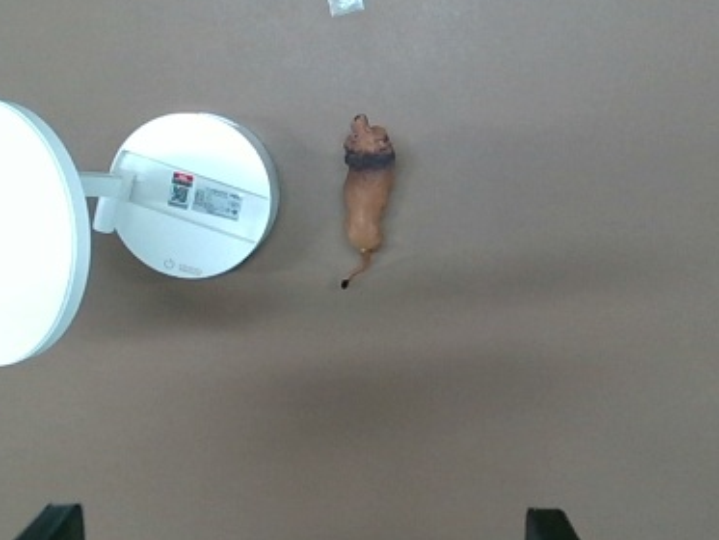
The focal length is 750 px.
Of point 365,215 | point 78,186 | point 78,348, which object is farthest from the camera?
point 78,348

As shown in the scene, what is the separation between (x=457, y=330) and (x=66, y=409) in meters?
0.316

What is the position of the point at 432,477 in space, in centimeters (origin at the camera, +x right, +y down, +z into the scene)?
(5.7, 16.1, 59.0)

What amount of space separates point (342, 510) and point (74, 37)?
0.414 meters

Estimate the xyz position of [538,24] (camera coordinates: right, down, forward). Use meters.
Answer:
(0.125, -0.172, 0.517)

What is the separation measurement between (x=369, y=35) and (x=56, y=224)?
0.297 meters

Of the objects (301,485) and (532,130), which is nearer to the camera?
(532,130)

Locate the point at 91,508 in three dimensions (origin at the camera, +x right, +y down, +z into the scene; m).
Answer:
(-0.218, 0.194, 0.612)

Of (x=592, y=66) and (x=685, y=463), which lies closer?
(x=592, y=66)

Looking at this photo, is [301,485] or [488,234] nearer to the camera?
[488,234]

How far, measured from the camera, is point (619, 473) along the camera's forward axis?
0.581 meters

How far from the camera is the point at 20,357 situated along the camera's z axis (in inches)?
12.53

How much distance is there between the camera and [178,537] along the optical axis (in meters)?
0.613

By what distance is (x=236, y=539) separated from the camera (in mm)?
610

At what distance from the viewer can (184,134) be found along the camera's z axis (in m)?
0.511

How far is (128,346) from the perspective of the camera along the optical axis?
58.2cm

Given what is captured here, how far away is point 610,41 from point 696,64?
6.3 centimetres

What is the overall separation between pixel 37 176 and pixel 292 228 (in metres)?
0.265

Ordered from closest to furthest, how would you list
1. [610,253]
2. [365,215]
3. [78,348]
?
[365,215], [610,253], [78,348]

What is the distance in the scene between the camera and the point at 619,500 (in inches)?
23.06

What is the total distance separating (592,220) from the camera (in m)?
0.543

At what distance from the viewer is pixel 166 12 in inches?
20.79

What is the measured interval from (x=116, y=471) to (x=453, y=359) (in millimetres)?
285
